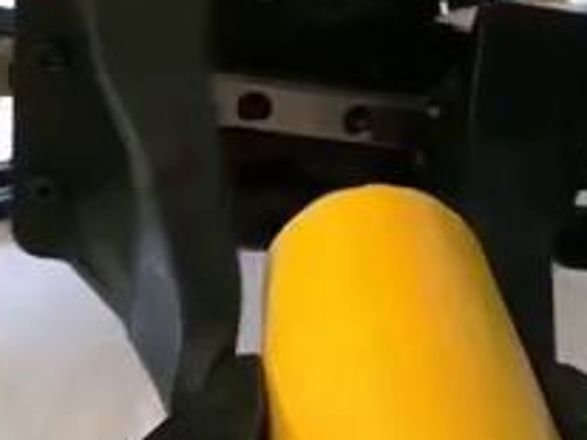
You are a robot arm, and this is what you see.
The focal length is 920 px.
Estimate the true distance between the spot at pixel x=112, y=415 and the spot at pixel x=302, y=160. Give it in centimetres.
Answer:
Straight line: 36.2 centimetres.
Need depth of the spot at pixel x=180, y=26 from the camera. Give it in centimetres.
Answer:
13.9 centimetres from the camera.
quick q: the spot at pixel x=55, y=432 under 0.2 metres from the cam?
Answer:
No
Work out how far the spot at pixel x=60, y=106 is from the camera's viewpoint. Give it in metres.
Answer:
That's 0.149 metres.
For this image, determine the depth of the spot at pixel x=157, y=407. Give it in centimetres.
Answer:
It's roughly 50.6 centimetres from the lens.
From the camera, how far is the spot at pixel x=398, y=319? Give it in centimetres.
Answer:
Estimated at 9.3 centimetres.
